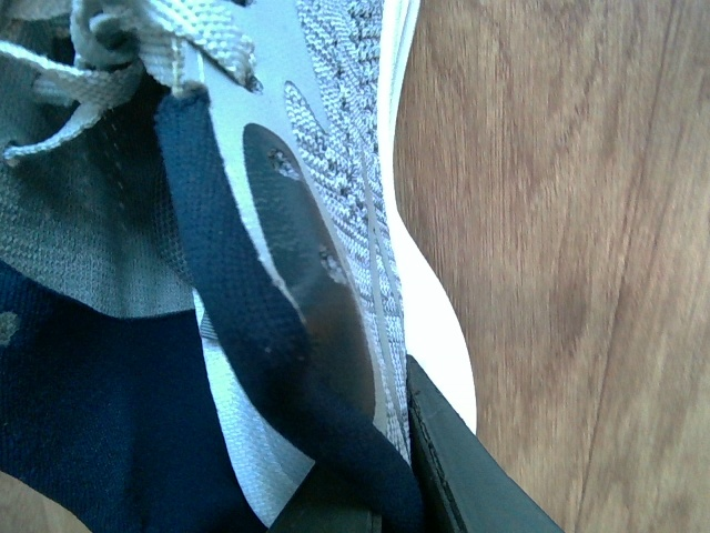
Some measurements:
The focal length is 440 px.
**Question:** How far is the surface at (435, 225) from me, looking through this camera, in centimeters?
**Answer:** 15.3cm

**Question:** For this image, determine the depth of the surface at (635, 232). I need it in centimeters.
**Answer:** 13.1cm

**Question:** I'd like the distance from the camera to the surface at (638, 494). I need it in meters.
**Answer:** 0.149m

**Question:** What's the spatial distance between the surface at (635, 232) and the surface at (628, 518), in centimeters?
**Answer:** 10.0cm

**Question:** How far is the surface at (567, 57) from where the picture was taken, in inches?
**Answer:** 5.0in

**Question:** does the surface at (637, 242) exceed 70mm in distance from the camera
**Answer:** Yes

